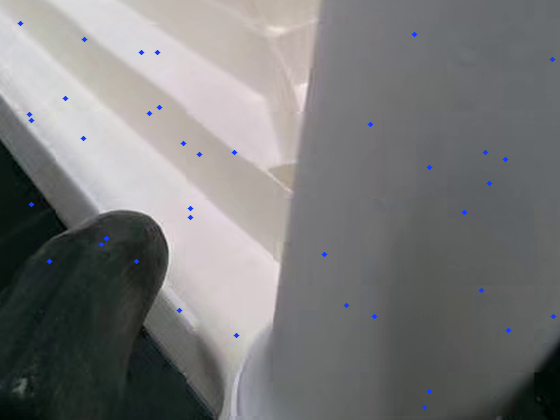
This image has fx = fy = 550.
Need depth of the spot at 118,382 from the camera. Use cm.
6.9 cm

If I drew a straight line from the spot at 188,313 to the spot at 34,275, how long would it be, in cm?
5.1 cm

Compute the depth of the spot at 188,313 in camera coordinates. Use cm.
11.6 cm

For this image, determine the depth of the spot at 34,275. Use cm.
6.8 cm

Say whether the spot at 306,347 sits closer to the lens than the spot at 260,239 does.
yes

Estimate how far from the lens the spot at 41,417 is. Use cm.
5.6 cm

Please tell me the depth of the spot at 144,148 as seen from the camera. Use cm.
17.3 cm

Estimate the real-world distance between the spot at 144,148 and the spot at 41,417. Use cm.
12.5 cm

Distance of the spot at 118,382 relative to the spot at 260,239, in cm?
7.5 cm

